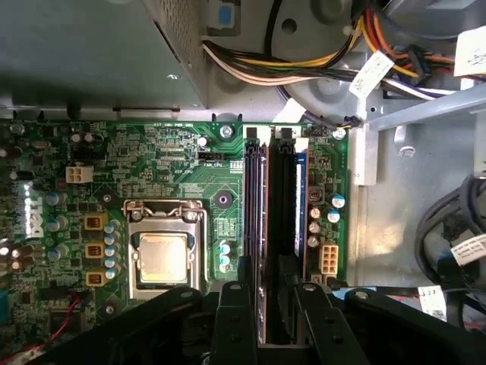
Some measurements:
which way should the square silver processor socket move sideways to be horizontally centered in the image? one word please.
Right
Which way must the motherboard at pixel <124, 211> move to be centred horizontally in the photo, right or left?
Right
In this gripper camera view, is the square silver processor socket narrow enough to fit between fingers that open to 53 mm? Reply YES or NO.
YES
